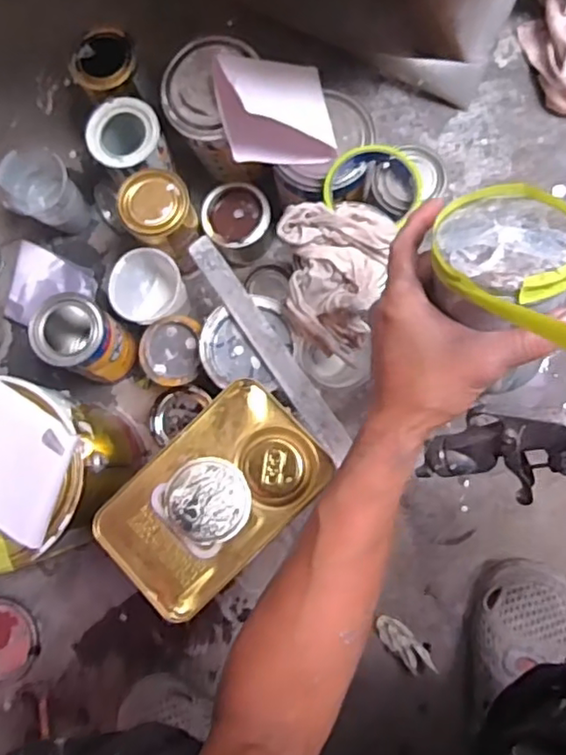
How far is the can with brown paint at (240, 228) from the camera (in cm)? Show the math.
Opposite edges: (237, 182), (237, 265)
Real size ≈ 9.4 cm
Apparent size = 265 - 182 = 83 px
Focal length ≈ 620 px
Distance from the camera = focal length × real size / apparent size = 620 × 9.4 / 83 = 70.2 cm
